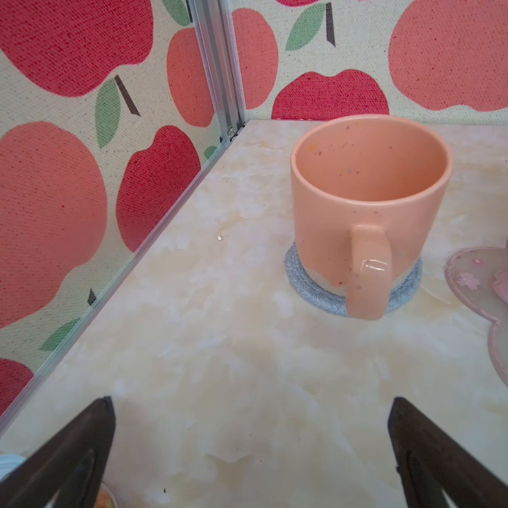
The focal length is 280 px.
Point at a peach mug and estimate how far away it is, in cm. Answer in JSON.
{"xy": [370, 164], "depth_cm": 21.1}
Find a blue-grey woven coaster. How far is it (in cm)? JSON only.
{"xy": [313, 293], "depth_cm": 22.3}
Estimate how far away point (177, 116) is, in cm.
40.2
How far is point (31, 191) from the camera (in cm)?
24.5
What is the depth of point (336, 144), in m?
0.205
